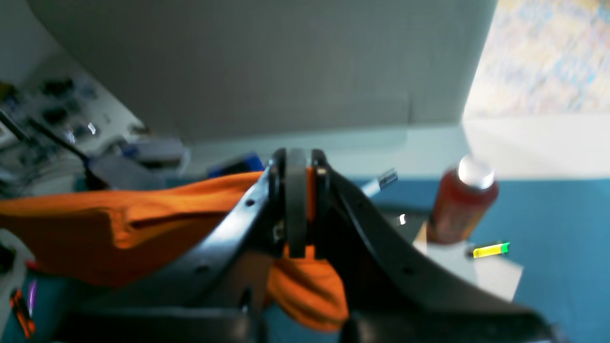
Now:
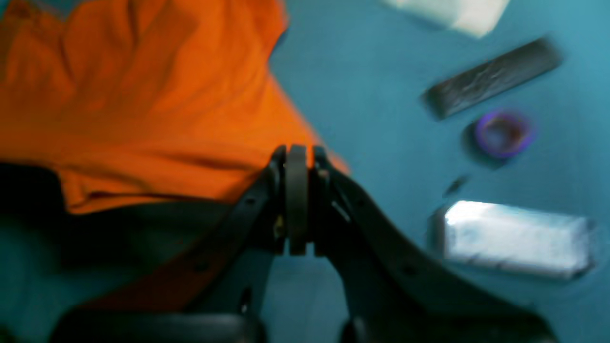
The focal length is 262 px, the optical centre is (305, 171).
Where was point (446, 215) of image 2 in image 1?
out of view
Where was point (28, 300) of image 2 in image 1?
out of view
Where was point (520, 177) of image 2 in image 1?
out of view
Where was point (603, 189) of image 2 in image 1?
out of view
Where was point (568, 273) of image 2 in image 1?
out of view
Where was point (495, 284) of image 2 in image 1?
out of view
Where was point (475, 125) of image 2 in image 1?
out of view
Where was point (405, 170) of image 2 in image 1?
out of view
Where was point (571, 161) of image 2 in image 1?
out of view
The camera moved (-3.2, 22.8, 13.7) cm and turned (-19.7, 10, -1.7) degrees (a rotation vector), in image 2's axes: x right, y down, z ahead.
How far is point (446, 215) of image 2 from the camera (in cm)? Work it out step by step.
Match in image 1: out of view, so can't triangulate
Depth ≈ 24.2 cm
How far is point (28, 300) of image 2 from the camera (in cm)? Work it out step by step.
Match in image 1: out of view, so can't triangulate
Depth ≈ 25.1 cm
